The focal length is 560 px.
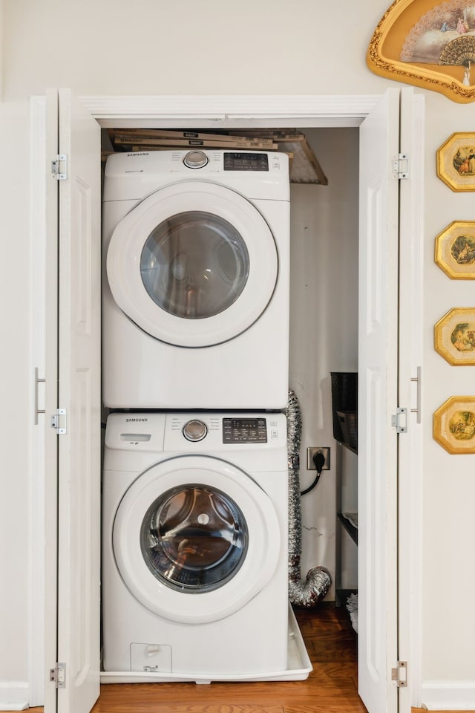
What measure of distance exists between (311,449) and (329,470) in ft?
0.44

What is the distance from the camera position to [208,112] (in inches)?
72.1

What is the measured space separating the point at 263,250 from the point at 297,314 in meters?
0.74

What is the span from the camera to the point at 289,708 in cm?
180

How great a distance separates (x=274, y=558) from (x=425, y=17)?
1.83 meters

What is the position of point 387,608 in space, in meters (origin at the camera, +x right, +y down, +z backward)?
(0.42, 0.70, -1.55)

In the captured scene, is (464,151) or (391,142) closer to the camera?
(391,142)

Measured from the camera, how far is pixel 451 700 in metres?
1.85

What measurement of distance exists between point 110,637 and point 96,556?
33cm

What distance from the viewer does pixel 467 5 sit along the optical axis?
70.4 inches

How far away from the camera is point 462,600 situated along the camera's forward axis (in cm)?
188

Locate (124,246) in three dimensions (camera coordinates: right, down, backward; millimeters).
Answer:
(-387, -375, -1910)

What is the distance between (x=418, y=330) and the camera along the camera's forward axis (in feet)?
6.07

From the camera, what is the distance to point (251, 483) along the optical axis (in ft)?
6.19

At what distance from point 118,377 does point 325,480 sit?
3.85 feet

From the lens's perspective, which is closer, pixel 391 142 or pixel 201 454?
pixel 391 142

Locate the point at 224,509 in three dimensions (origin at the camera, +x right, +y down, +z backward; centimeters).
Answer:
(-5, 54, -198)

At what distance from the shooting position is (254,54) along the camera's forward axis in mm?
1827

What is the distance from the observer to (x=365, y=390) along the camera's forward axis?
5.89ft

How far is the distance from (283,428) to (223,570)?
54cm
